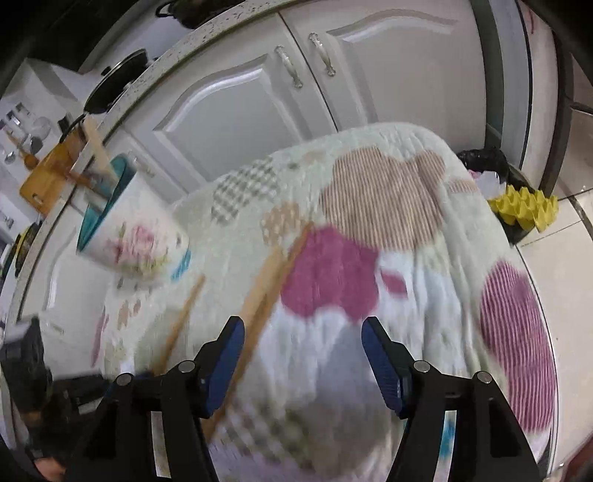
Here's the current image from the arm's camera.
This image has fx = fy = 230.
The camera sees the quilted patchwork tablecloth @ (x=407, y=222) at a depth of 5.9 inches.
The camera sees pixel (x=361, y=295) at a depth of 5.5 inches.
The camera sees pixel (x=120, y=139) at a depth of 15.3 inches.
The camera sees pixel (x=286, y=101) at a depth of 15.6 inches.
